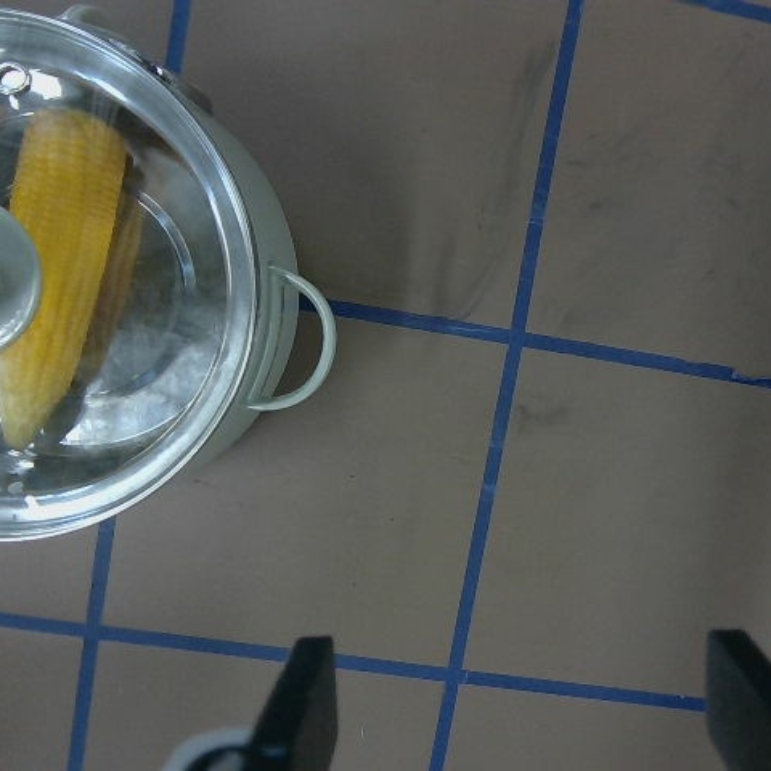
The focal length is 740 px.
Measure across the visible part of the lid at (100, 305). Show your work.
Physical size: about 22.6 cm
Edge pixels: (100, 37), (100, 518)
Size in pixels = 518 - 37 = 481 px
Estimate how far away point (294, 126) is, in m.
0.47
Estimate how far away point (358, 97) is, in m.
0.47
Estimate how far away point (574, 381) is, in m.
0.51
